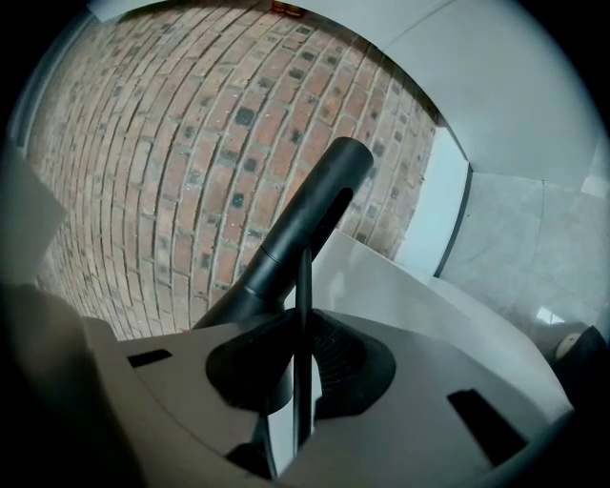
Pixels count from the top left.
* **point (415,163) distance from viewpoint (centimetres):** 40.5
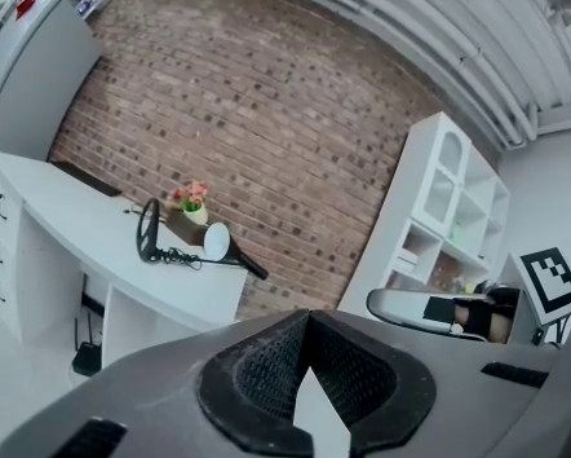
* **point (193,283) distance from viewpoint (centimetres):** 52.6
